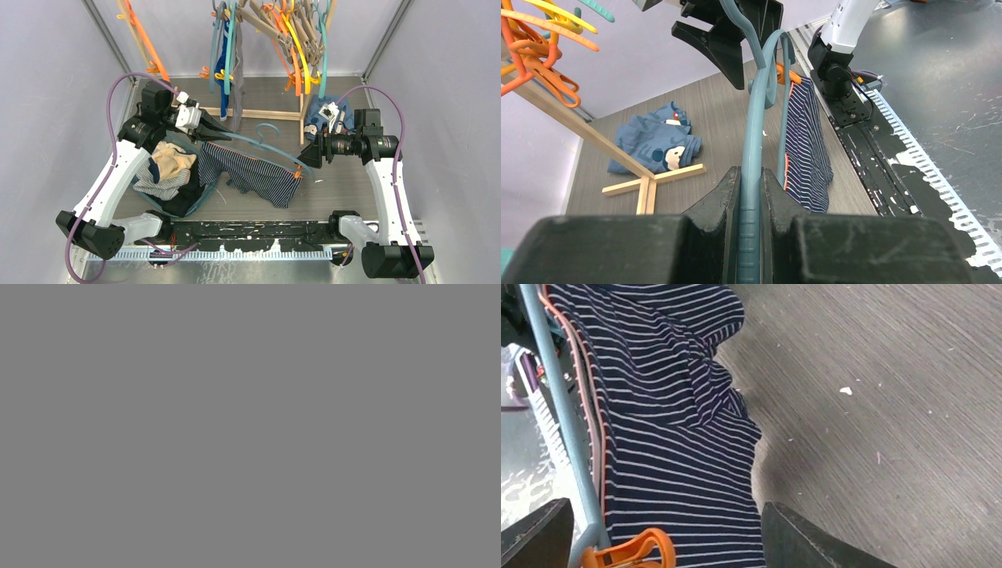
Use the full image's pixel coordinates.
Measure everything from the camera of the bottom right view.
the spot at pixel (820,488)/the orange clip at pixel (629,564) closer to camera ... the orange clip at pixel (629,564)
the spot at pixel (807,457) camera depth ... 40.9 centimeters
the spot at pixel (969,447) observed depth ... 35.9 centimeters
distance from the orange clip at pixel (629,564) to the spot at pixel (846,312) ... 33.9 centimeters
true distance the spot at pixel (529,407) to the spot at pixel (969,447) ... 52.9 centimeters
camera distance the spot at pixel (529,407) minus the spot at pixel (846,312) ... 16.9 centimeters
the spot at pixel (848,504) or the spot at pixel (635,442) in front ... the spot at pixel (635,442)
